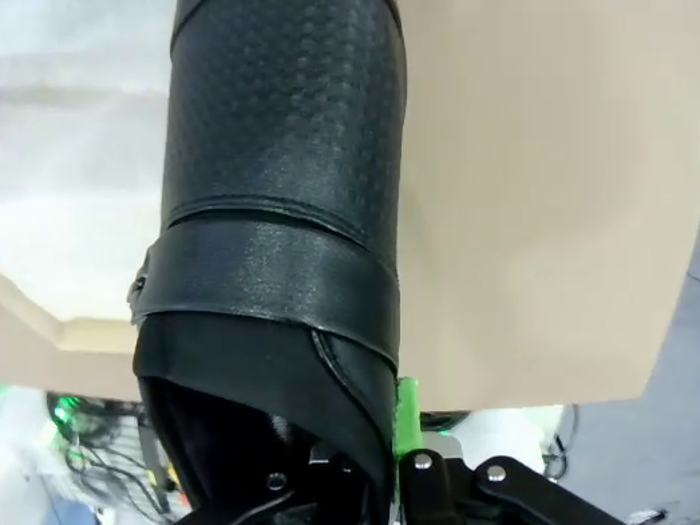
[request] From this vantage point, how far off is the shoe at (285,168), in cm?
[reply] Maybe 10.4 cm.
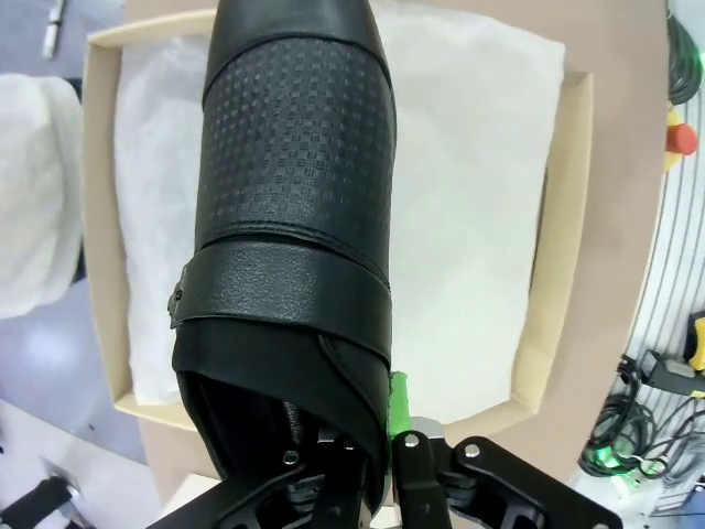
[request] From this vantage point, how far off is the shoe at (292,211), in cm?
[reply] Maybe 10.2 cm.
